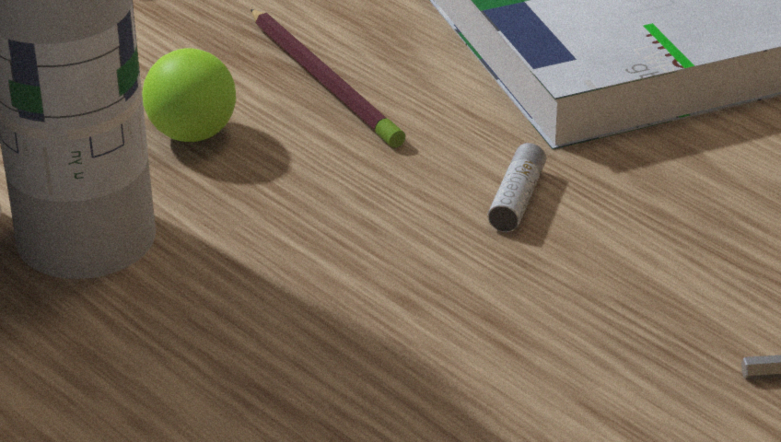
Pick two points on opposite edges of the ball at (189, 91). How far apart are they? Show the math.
Real size ≈ 4.2 cm
Endpoints: (189, 48), (189, 141)
Apparent size = 141 - 48 = 93 px
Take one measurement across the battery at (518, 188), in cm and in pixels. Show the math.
Real size ≈ 1.4 cm
Endpoints: (503, 181), (531, 194)
Apparent size = √((531 - 503)² + (194 - 181)²) = 31 px
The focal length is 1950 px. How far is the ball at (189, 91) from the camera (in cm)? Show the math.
Distance = focal length · real size / apparent size = 1950 · 4.2 / 93 = 88.1 cm
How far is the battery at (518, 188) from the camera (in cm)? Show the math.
Distance = focal length · real size / apparent size = 1950 · 1.4 / 31 = 88.1 cm
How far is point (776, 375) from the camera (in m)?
0.760
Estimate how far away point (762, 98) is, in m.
0.923
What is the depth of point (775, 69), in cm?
91.8
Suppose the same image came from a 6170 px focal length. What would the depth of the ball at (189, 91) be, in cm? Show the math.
Distance = focal length · real size / apparent size = 6170 · 4.2 / 93 = 278.6 cm
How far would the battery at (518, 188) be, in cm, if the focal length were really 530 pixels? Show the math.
Distance = focal length · real size / apparent size = 530 · 1.4 / 31 = 23.9 cm
